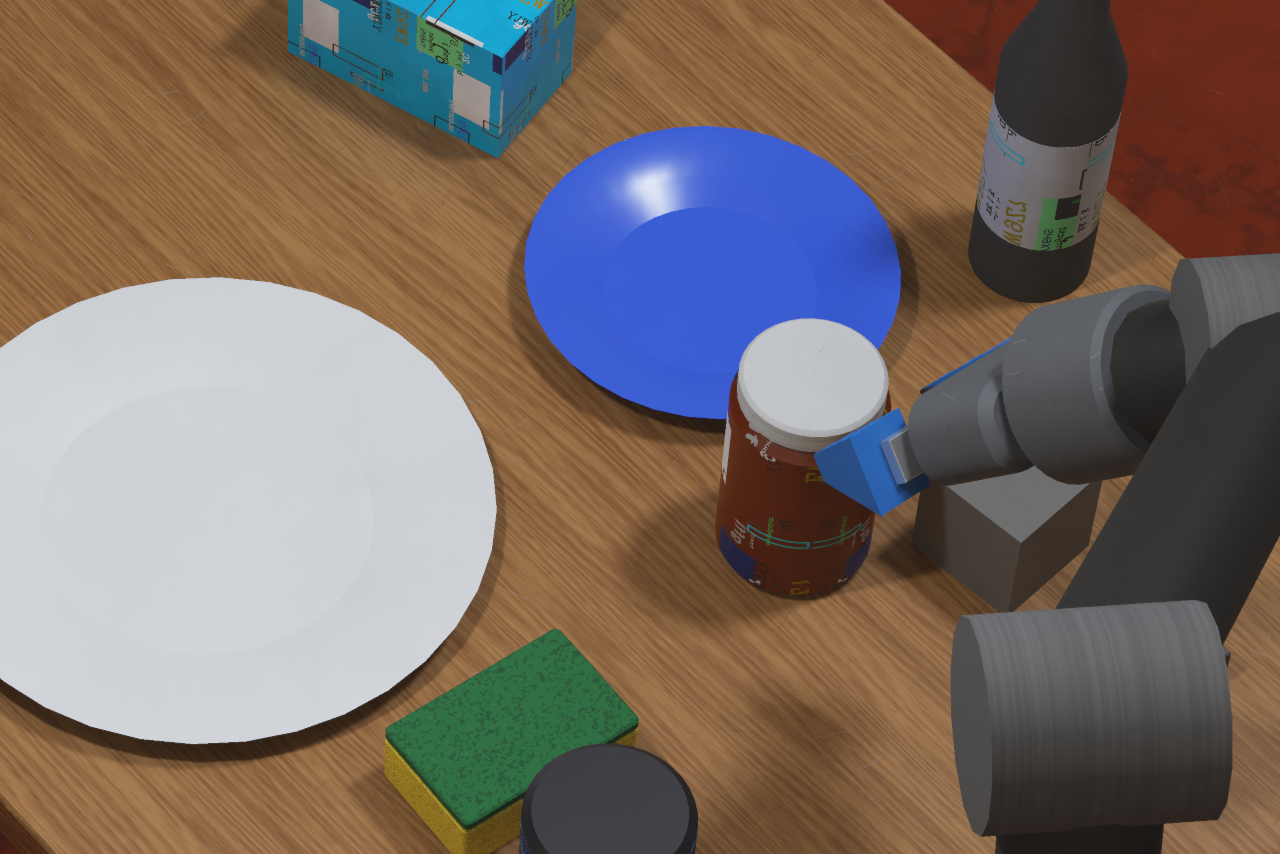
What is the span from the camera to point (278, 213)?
237.8 cm

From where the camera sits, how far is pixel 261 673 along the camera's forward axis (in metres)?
2.203

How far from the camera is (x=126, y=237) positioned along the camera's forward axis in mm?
2364

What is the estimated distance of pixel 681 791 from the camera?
2057mm

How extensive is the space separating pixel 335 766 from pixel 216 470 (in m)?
0.171

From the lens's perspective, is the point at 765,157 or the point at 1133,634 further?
the point at 765,157

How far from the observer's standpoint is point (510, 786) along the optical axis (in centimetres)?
214.1

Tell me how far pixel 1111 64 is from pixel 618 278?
0.876ft

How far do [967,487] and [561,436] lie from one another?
203 millimetres

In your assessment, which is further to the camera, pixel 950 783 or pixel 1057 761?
pixel 950 783

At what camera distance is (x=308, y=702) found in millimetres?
2189

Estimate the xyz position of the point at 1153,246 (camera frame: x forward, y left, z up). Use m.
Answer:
(2.395, -0.250, 0.088)

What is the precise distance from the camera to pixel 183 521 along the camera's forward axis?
2259 mm

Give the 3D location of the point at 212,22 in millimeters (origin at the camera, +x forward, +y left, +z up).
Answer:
(2451, 213, 202)

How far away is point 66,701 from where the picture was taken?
85.89 inches

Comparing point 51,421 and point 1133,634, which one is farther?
point 51,421

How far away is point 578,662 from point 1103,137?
1.167 feet
